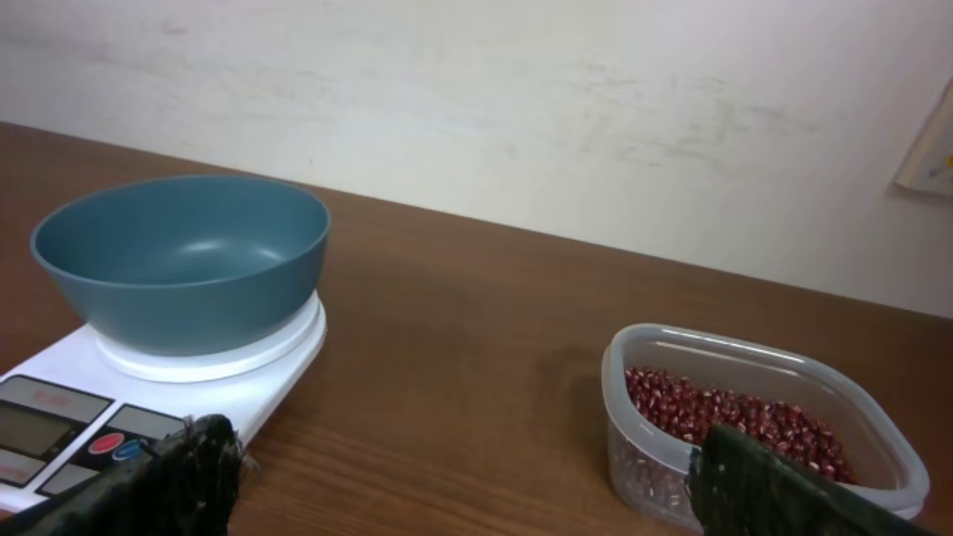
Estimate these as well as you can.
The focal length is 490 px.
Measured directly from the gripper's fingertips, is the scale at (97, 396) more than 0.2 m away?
Yes

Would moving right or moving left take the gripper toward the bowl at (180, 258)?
left

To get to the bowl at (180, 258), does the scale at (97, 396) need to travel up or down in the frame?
up

